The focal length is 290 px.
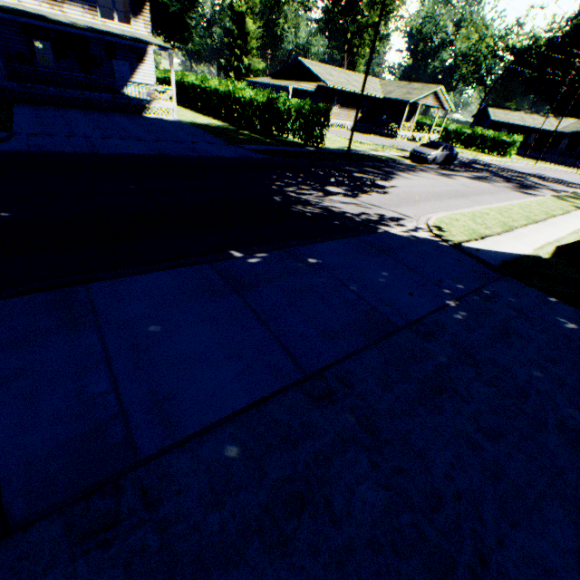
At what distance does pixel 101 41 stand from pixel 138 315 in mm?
29435

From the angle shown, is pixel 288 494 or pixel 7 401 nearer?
pixel 288 494

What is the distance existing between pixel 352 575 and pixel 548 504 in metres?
2.31

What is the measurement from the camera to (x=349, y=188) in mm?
13008

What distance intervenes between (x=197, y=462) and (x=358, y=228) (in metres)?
7.61

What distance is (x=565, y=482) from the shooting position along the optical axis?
3.26 meters

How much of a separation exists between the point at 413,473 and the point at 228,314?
3.20 metres

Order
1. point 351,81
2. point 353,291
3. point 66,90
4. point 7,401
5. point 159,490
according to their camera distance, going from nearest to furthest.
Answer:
point 159,490, point 7,401, point 353,291, point 66,90, point 351,81

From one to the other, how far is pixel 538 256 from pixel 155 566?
38.4 feet

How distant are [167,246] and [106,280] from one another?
5.12ft

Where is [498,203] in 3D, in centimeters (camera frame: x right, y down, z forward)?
(1101, -456, 1528)

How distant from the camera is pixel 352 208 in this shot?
34.4ft

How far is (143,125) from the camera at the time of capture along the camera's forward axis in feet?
60.8

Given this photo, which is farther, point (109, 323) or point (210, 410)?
point (109, 323)

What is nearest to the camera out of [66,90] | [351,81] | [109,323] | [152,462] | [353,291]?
[152,462]

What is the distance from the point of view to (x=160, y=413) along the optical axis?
3197mm

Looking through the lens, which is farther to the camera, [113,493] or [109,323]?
[109,323]

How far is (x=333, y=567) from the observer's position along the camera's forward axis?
237 cm

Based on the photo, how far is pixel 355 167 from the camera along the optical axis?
58.0 ft

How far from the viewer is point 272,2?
2717 inches

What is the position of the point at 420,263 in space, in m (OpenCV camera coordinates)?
(3.31, -0.68, 7.38)

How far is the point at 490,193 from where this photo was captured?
56.5 feet

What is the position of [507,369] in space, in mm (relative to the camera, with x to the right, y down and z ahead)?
(3500, 1279, 4676)
